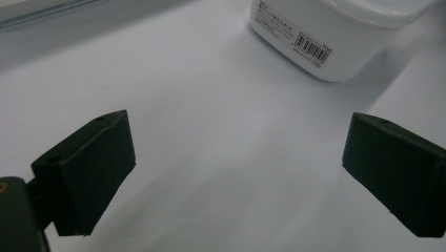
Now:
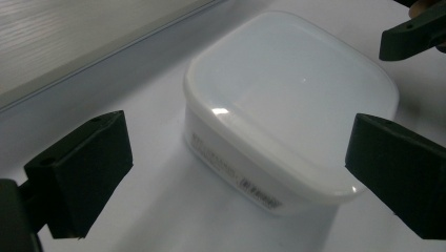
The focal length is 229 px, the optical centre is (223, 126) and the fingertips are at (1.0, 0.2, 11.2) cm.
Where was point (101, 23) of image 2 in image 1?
out of view
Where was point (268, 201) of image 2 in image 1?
[319, 53]
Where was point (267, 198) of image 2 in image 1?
[318, 51]
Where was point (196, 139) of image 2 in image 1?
[261, 6]
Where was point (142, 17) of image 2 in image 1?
out of view
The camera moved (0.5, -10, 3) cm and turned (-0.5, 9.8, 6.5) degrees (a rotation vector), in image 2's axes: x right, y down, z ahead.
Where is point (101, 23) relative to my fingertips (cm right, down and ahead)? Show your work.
Match in image 1: out of view, so can't triangulate
Depth ≈ 20.1 cm
Right of the camera = (x - centre x) * depth / focal length = (101 - 223) * 20.1 / 229 = -10.7 cm
Down from the camera = (y - centre y) * depth / focal length = (23 - 126) * 20.1 / 229 = -9.0 cm
Offset = (right, down, depth) - fingertips = (-10.7, -9.0, 20.1) - (1.0, 0.2, 11.2) = (-11.7, -9.2, 8.9) cm
Between the fingers? no
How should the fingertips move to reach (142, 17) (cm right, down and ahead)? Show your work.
Match in image 1: out of view, so can't triangulate
Depth ≈ 21.8 cm
Right of the camera = (x - centre x) * depth / focal length = (142 - 223) * 21.8 / 229 = -7.7 cm
Down from the camera = (y - centre y) * depth / focal length = (17 - 126) * 21.8 / 229 = -10.4 cm
Offset = (right, down, depth) - fingertips = (-7.7, -10.4, 21.8) - (1.0, 0.2, 11.2) = (-8.7, -10.6, 10.6) cm
Between the fingers? no
